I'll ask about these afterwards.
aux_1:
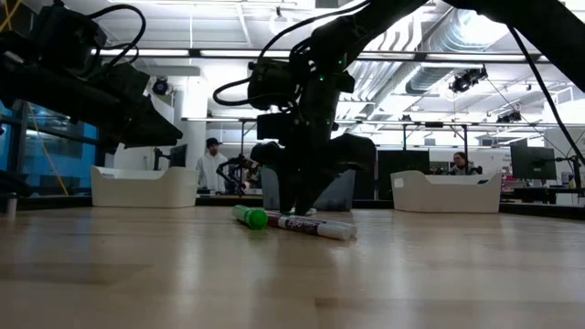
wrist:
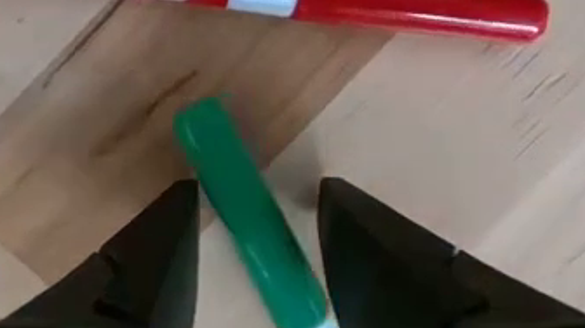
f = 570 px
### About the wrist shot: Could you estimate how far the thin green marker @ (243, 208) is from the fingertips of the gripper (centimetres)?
0.5 centimetres from the fingertips.

